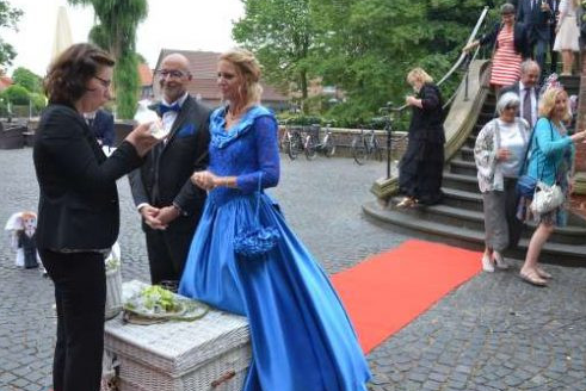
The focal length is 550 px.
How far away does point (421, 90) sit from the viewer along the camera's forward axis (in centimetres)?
703

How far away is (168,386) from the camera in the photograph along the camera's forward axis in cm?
243

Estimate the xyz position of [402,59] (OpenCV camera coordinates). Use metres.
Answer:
(3.55, -4.42, 17.90)

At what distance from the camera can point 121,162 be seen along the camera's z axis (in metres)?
2.15

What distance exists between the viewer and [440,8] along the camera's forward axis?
17569 millimetres

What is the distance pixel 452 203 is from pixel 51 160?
6013 mm

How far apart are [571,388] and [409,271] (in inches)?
95.9

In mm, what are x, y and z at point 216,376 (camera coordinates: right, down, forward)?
(-355, 841, 2573)

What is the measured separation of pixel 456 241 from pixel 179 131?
443 cm

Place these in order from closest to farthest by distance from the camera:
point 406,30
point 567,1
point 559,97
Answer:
point 559,97 → point 567,1 → point 406,30

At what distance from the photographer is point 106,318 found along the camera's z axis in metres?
2.68

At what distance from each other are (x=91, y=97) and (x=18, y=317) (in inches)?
108

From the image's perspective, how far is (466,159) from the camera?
325 inches

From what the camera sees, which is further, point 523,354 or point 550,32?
point 550,32

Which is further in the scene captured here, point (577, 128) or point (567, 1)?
point (567, 1)

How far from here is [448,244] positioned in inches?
261

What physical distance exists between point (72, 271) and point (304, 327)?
1.15 metres

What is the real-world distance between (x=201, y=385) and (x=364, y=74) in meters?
16.2

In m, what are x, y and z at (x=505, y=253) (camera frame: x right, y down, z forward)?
(2.32, 0.63, 6.03)

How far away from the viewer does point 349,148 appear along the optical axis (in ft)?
54.8

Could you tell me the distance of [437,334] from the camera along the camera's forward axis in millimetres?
4011

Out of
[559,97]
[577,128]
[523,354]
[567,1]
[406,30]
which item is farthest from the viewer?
[406,30]

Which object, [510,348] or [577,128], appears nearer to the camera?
[510,348]
